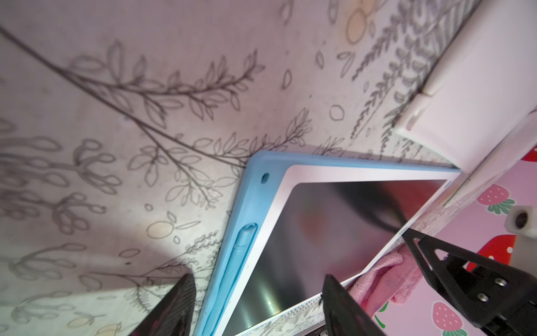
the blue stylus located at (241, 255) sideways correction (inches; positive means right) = -0.5
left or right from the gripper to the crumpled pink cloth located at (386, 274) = right
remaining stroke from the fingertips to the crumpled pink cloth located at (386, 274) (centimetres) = 16.9
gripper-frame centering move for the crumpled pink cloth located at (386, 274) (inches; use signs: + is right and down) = 9.1, 8.9
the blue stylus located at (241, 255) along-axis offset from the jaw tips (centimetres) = 0.8
